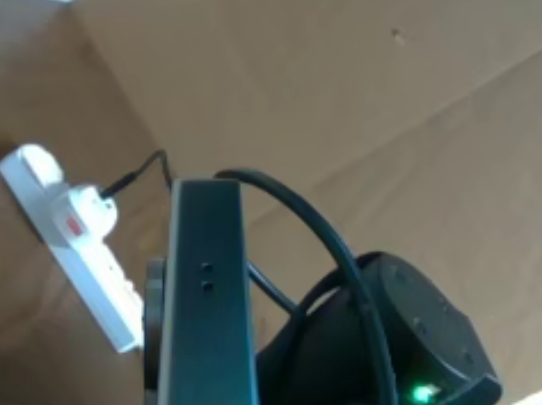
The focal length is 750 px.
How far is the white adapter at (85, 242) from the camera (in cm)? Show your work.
True size ≈ 6.1 cm
Edges: (57, 262), (112, 225)
Apparent size = sqrt((112 - 57)^2 + (262 - 225)^2) = 66 px
Depth = focal length * true size / apparent size = 750 * 6.1 / 66 = 69.3 cm
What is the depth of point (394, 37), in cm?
97.4
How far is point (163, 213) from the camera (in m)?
1.000
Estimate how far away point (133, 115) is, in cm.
109.8
